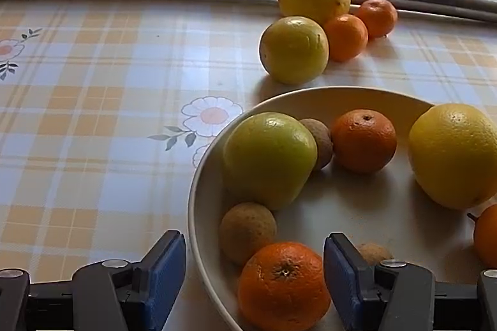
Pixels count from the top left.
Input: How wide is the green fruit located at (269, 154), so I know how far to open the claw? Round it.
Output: 0.04 m
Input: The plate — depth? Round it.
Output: 0.25 m
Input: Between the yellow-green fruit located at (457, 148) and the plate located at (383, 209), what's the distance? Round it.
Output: 0.05 m
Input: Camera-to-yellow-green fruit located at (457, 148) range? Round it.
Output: 0.23 m
